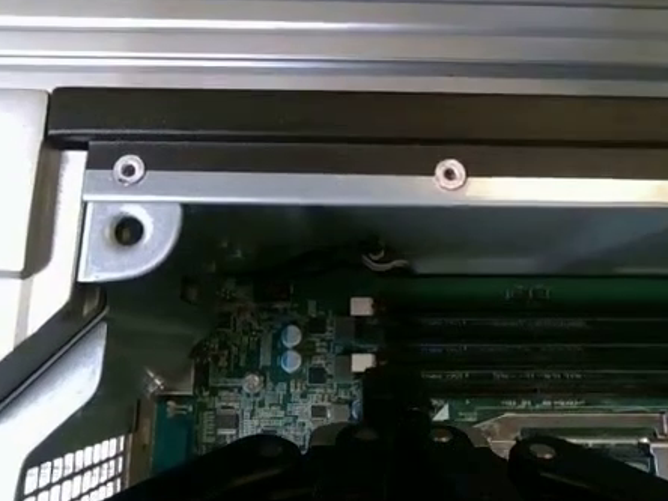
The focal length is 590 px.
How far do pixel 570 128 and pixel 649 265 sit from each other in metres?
0.152

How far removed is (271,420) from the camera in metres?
0.235

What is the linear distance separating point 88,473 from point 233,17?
8.42 inches

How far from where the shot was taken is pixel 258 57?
281 mm

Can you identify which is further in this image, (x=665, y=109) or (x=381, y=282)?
(x=381, y=282)

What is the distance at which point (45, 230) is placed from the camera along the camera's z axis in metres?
0.091

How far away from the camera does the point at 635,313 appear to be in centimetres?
24.0

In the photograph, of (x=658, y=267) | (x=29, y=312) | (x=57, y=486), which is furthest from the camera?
(x=658, y=267)

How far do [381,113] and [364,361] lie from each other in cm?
14.1

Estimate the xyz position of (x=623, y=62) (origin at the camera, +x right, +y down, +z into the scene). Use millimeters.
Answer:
(144, -93, 284)

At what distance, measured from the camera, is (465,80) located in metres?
0.281

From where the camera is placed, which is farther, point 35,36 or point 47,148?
point 35,36

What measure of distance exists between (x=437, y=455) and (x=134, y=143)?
7.2 cm

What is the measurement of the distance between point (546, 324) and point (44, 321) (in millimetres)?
198

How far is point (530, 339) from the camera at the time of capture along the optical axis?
9.37 inches

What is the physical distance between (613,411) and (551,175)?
17.5 cm

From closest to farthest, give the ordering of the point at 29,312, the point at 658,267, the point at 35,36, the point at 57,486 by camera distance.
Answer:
the point at 29,312
the point at 57,486
the point at 658,267
the point at 35,36

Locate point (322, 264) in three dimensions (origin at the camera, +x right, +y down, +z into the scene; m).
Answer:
(-0.004, 0.005, 0.227)

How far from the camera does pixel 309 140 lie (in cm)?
9.4

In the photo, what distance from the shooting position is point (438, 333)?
0.238 metres

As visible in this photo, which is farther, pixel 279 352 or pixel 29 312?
pixel 279 352

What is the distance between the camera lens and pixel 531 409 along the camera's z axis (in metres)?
0.234

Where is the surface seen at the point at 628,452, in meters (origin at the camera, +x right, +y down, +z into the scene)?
(0.113, 0.077, 0.228)
